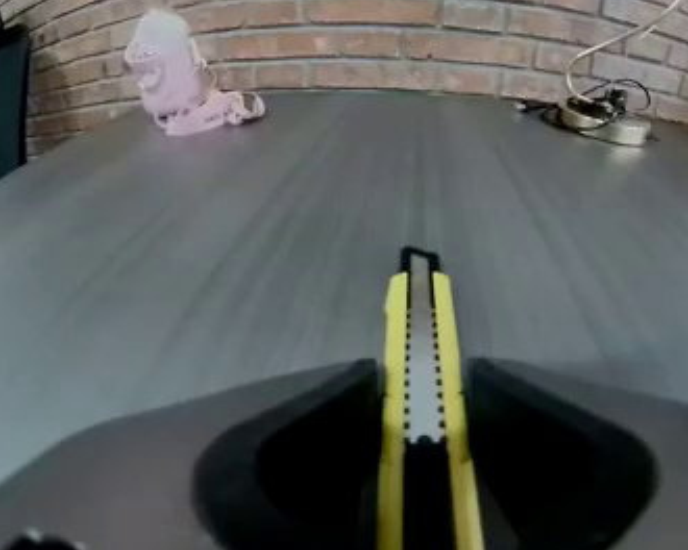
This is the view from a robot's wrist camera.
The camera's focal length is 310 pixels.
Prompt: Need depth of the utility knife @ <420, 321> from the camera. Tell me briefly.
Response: From the viewpoint of this photo, the utility knife @ <420, 321> is 12.3 centimeters away.

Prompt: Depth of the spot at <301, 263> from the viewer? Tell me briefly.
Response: The spot at <301, 263> sits 17.3 centimeters from the camera.

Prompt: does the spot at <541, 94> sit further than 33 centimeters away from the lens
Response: yes

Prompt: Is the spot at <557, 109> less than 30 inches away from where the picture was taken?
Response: yes

